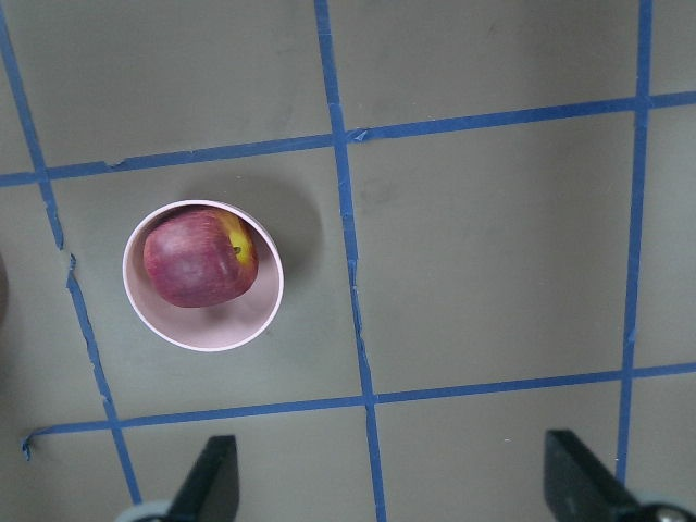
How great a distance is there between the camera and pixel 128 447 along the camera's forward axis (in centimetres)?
48.7

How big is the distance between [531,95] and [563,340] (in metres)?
0.21

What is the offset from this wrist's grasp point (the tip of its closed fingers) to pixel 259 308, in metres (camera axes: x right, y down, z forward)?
(-0.087, -0.020, 0.260)

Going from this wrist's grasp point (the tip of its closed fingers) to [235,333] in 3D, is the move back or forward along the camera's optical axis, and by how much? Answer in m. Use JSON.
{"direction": "forward", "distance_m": 0.245}

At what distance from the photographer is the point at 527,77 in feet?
1.25

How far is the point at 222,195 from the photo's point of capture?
41.2cm

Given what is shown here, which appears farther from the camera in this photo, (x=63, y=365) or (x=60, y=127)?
(x=63, y=365)

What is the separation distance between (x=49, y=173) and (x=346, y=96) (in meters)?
0.25

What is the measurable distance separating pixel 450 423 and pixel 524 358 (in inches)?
3.65

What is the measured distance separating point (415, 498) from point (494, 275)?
242 mm

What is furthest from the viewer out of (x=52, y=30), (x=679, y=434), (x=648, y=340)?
(x=679, y=434)

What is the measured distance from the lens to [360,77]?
38.3 cm

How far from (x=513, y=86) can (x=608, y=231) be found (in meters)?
0.14

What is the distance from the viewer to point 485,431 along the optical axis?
47.7 centimetres

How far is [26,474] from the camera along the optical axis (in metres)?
0.50

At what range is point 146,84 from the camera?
1.264 ft

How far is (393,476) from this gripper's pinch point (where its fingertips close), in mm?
368

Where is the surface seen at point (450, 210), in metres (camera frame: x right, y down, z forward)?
(0.083, -0.043, 0.412)

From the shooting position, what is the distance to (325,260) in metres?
0.43

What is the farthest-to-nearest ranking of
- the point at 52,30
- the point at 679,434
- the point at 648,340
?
the point at 679,434, the point at 648,340, the point at 52,30

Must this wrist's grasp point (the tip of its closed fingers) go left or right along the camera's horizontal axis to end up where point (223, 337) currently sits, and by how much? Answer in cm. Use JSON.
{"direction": "left", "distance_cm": 11.3}

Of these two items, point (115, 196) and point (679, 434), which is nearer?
point (115, 196)

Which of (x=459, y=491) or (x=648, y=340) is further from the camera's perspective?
(x=459, y=491)

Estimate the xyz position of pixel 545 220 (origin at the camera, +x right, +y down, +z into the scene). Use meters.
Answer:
(0.160, -0.035, 0.414)

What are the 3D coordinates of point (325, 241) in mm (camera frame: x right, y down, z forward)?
(-20, -18, 423)

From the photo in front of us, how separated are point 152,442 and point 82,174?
0.26 metres

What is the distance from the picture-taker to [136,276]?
0.38m
